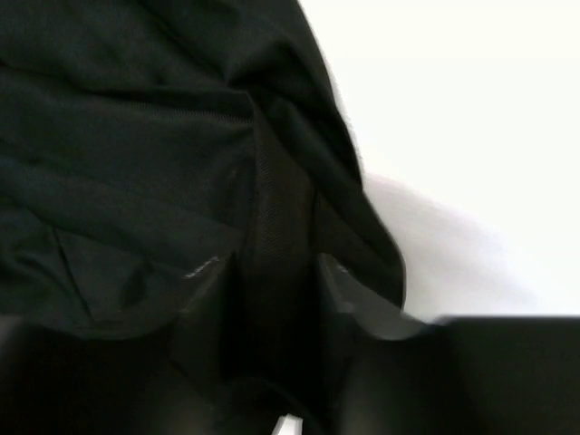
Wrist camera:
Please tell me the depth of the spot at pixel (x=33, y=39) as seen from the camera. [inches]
That's 7.1 inches.
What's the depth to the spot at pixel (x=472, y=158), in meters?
Looks like 0.161 meters.
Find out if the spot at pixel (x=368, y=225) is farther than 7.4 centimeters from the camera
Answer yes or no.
yes
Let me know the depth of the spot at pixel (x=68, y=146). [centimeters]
It's 18.7 centimeters away.
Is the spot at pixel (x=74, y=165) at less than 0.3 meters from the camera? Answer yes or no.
yes
